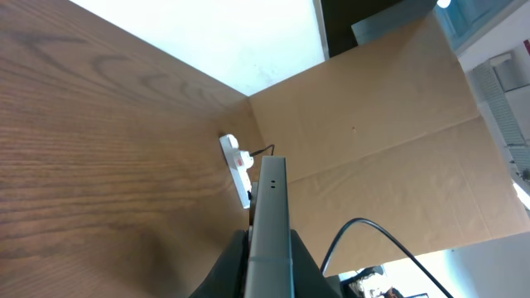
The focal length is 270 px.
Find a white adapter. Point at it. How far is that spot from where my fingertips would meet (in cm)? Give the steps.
Where the fingertips would meet: at (264, 244), depth ≈ 9.5 cm
White adapter: at (240, 161), depth ≈ 73.0 cm
Forward = object depth - fingertip depth = 73.0 - 9.5 = 63.5 cm
Right of the fingertips ≈ -7.2 cm
Down from the fingertips ≈ -0.2 cm
Distance = √(forward² + right² + down²) = √(63.5² + (-7.2)² + (-0.2)²) = 63.9 cm
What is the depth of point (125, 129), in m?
0.42
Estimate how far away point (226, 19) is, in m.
0.59
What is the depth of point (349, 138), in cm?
103.7
